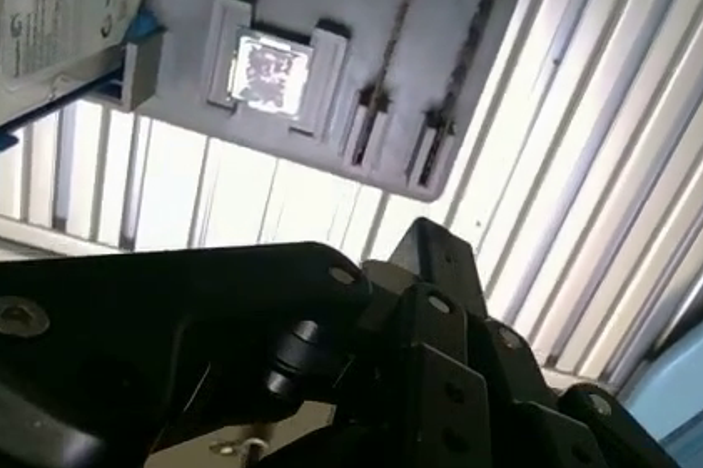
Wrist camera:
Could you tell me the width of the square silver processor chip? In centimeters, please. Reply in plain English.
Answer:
The square silver processor chip measures 4 cm across.
